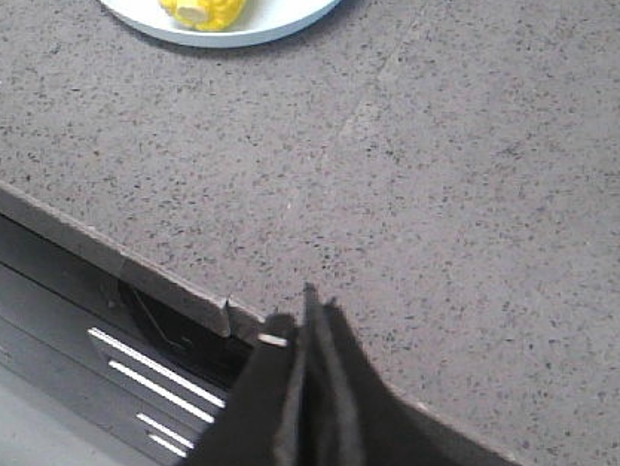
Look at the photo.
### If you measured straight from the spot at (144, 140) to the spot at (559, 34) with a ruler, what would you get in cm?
24.5

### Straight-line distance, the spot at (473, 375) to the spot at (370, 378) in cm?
24.0

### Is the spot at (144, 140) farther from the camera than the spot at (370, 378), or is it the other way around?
spot at (144, 140)

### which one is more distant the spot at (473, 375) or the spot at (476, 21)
spot at (476, 21)

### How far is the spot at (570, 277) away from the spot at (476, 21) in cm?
16.6

